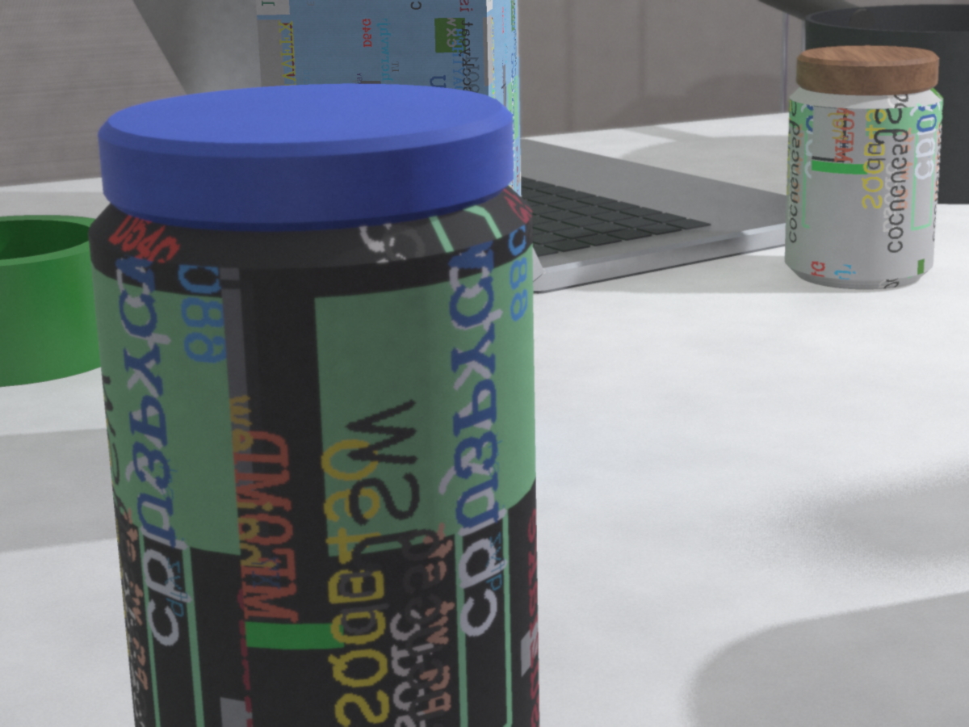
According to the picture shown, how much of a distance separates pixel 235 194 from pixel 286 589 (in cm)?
7.0

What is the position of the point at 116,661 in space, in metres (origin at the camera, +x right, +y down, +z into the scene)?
(-0.094, 0.076, 0.426)

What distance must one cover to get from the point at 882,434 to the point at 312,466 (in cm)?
33.4

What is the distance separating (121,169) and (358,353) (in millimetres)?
53

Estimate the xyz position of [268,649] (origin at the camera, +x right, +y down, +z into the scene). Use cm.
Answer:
(-3.8, 5.1, 29.8)

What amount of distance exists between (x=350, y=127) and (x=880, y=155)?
0.49 m

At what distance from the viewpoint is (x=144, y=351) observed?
29.2 centimetres

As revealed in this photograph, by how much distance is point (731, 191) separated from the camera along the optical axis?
3.027 ft

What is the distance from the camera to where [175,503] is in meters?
0.30

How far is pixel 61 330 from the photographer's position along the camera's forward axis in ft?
2.15

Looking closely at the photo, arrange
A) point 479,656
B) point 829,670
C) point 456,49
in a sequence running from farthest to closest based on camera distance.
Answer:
point 456,49, point 829,670, point 479,656

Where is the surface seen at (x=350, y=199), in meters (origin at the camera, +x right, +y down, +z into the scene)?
(-0.022, -0.027, 0.278)

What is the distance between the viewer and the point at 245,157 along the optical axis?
0.28 meters

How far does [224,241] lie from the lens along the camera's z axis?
28.1cm

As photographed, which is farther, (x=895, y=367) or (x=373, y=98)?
(x=895, y=367)

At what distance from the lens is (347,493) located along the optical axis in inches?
11.39

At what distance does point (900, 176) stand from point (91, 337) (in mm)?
357

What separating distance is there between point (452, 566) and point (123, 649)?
0.16 metres

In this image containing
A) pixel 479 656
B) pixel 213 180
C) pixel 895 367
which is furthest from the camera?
pixel 895 367

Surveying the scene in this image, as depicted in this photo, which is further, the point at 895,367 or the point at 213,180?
the point at 895,367

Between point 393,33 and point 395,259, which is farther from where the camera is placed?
point 393,33

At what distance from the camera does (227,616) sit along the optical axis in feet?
0.98

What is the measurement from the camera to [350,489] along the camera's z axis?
0.29 metres
